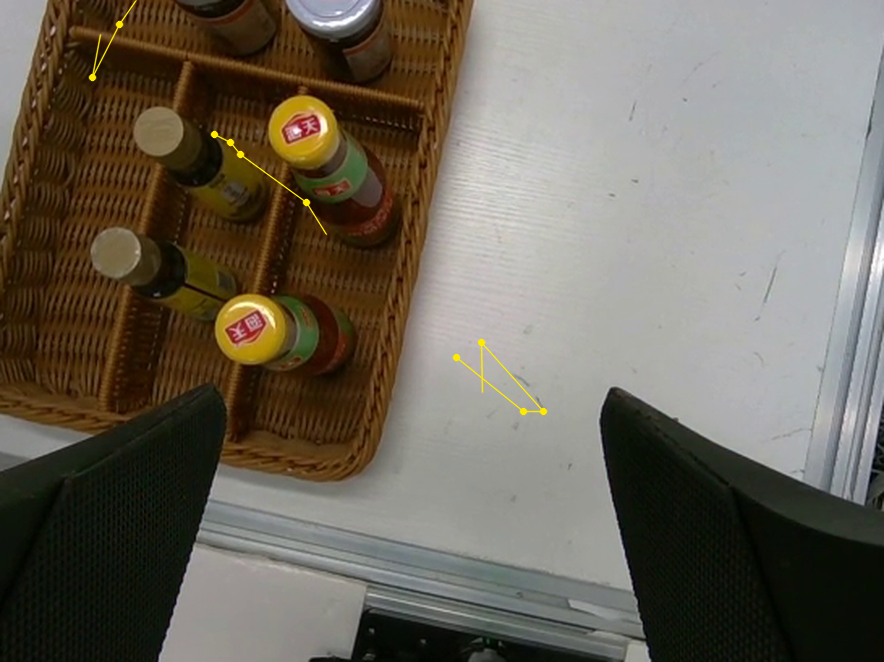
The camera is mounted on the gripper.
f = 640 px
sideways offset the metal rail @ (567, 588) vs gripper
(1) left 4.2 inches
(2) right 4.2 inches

2

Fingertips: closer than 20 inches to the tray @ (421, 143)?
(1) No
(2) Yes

2

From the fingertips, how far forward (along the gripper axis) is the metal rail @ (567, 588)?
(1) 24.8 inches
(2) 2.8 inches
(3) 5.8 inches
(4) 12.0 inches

2

